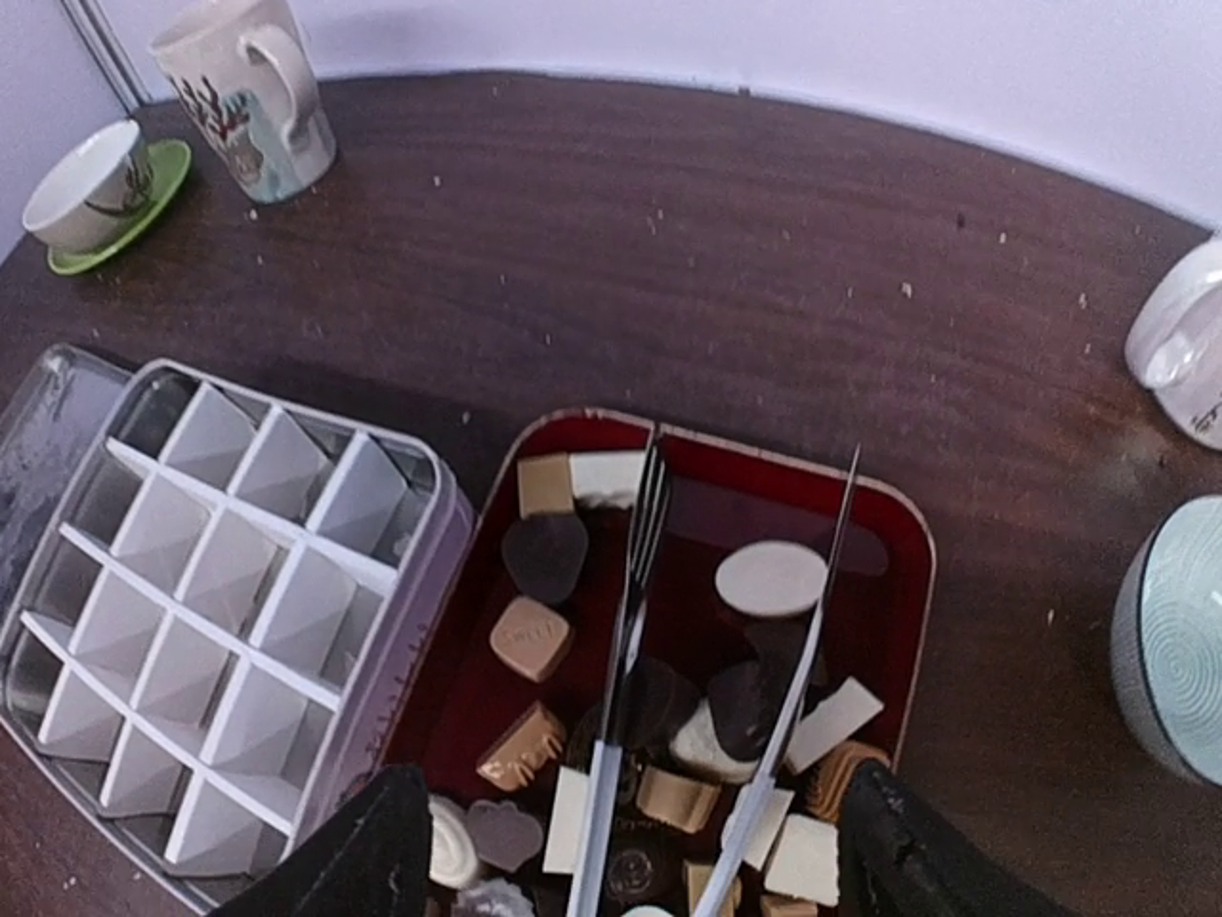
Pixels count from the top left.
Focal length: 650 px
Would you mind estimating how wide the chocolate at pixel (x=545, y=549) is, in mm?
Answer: 29 millimetres
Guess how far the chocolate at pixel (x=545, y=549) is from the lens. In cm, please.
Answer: 23.1 centimetres
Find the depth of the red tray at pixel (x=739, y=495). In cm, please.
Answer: 25.4 centimetres
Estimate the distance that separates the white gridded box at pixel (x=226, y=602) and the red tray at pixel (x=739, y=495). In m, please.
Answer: 0.208 metres
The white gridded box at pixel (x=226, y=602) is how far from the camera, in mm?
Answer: 215 millimetres
